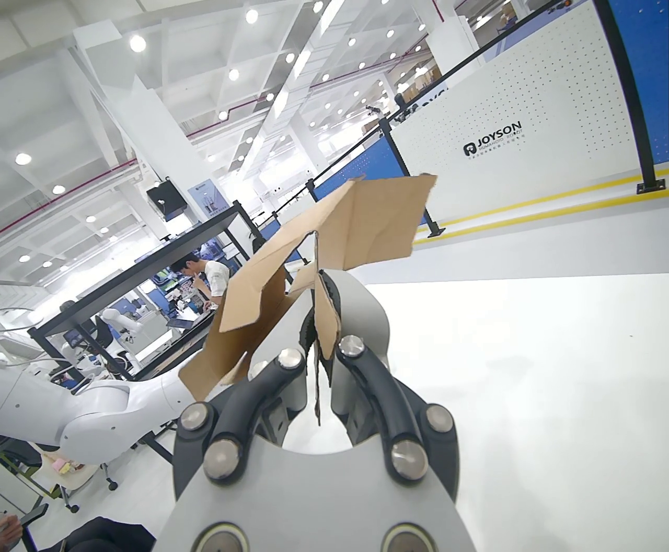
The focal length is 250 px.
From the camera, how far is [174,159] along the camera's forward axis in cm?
320.5

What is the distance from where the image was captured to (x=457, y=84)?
142.2 centimetres

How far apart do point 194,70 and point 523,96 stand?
4947 mm

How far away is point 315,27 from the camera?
440.7 cm

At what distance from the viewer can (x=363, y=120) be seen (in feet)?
20.80

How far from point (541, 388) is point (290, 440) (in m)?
0.39

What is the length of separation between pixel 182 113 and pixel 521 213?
18.175ft

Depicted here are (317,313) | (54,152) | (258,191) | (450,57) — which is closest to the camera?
(317,313)

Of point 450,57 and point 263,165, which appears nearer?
point 450,57

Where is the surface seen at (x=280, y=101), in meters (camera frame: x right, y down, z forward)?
(-1.059, -3.918, 5.585)

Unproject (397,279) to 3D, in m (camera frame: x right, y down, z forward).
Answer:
(0.486, 0.041, 1.787)

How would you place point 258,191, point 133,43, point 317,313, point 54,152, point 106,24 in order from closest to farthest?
point 317,313
point 106,24
point 133,43
point 54,152
point 258,191

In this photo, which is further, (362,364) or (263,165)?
(263,165)

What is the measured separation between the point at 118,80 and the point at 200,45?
170.8cm

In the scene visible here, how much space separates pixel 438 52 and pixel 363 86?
2260 millimetres

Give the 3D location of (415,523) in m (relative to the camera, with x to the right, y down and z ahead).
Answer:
(0.017, 0.048, 0.048)

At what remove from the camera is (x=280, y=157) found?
21.370 ft

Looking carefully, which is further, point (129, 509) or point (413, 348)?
point (129, 509)

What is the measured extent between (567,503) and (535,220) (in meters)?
1.71

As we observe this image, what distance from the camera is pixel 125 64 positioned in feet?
8.81

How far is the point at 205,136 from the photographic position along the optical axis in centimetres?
517.5

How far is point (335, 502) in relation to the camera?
5.1 cm

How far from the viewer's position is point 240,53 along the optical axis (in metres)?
4.26
